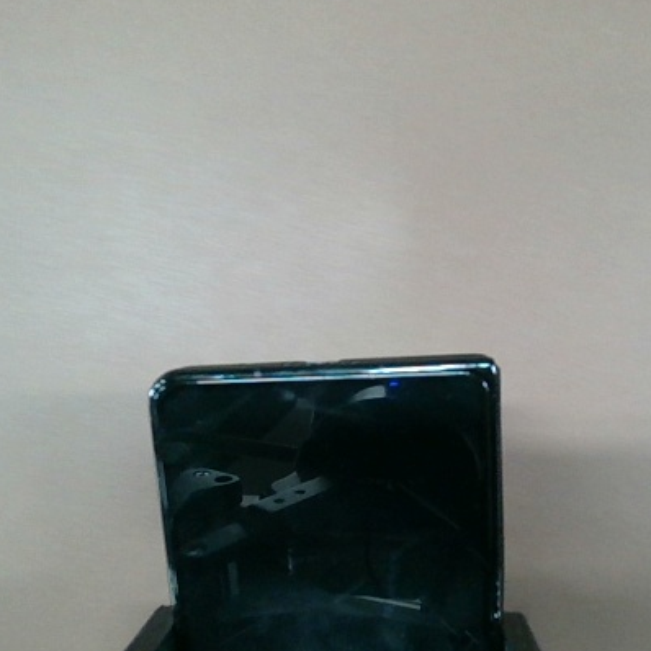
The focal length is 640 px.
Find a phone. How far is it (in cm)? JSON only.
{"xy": [334, 514], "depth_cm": 12.5}
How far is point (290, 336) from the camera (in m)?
0.207
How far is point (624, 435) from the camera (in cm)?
21.6
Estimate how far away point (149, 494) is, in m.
0.206
